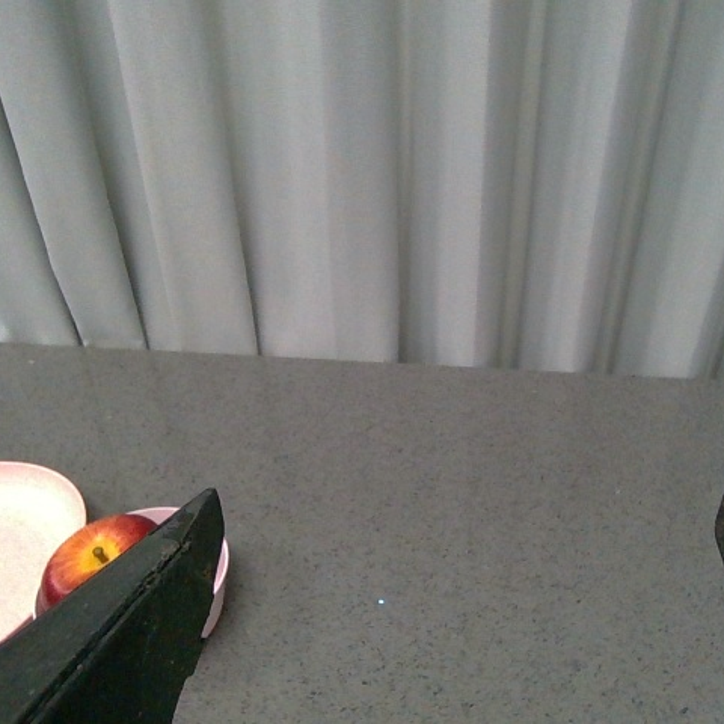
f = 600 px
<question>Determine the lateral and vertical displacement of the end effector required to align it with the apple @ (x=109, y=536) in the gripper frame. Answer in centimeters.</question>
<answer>Shift 17.9 cm left and 18.3 cm down.</answer>
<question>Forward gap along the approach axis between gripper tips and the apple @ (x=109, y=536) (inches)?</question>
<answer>6.7 in ahead.</answer>
